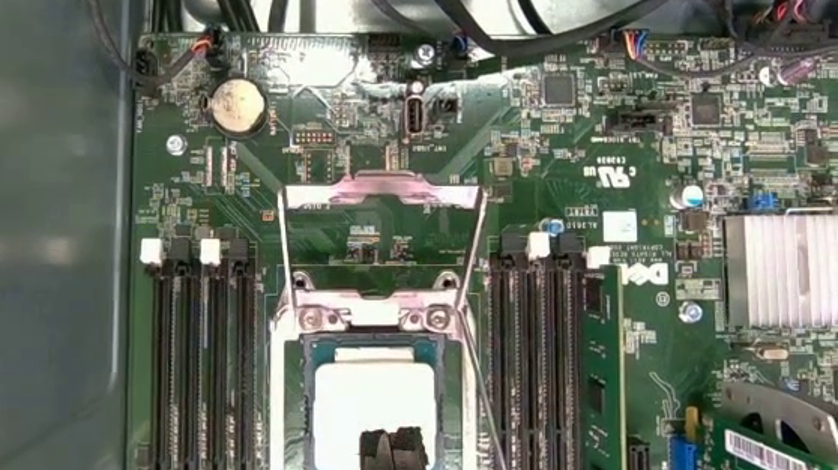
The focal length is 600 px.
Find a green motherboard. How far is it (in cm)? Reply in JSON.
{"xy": [352, 203], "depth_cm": 22.5}
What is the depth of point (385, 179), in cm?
22.6
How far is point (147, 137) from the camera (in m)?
0.226
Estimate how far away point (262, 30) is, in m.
0.246
